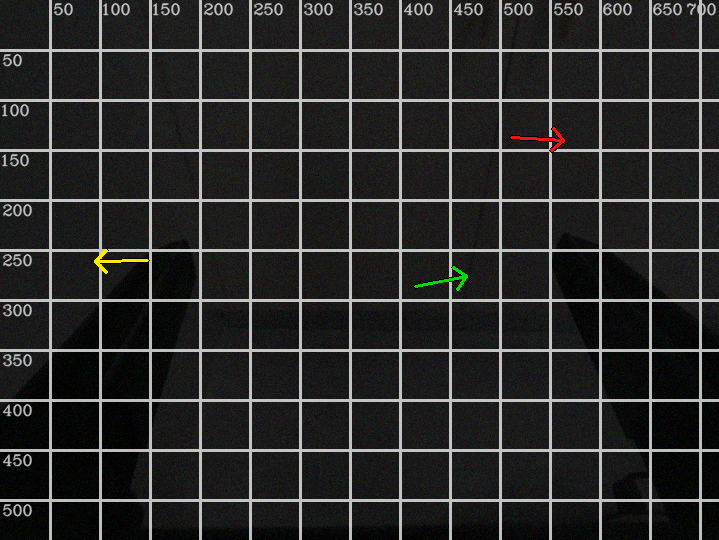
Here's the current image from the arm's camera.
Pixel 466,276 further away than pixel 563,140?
Yes
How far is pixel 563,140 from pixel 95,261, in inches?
21.7 inches
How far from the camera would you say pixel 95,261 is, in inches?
19.4 inches
